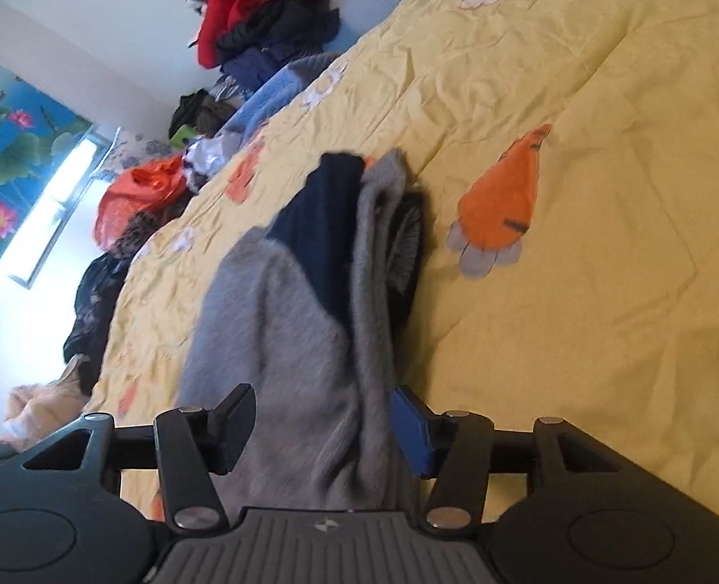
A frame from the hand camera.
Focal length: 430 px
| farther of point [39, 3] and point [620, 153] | point [39, 3] |
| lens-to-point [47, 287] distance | 1.92 metres |
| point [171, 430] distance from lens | 0.08 metres |
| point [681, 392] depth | 0.11 metres |
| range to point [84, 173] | 2.20 metres |
